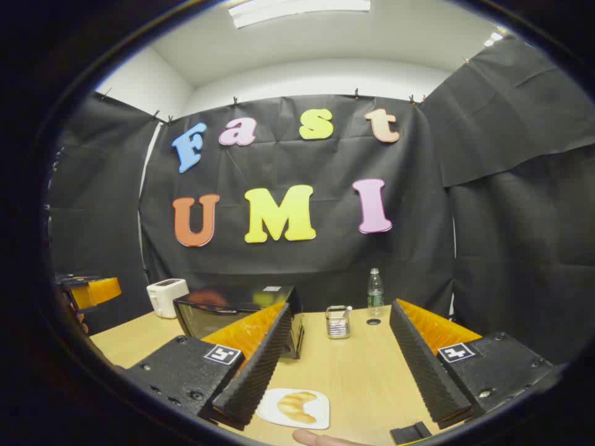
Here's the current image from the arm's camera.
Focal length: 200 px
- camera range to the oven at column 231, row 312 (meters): 0.414
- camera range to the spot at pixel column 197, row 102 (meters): 1.299
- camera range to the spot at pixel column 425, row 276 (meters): 0.794
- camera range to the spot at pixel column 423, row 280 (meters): 0.793
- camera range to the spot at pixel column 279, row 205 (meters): 0.985
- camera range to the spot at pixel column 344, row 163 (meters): 0.983
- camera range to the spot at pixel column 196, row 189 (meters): 1.042
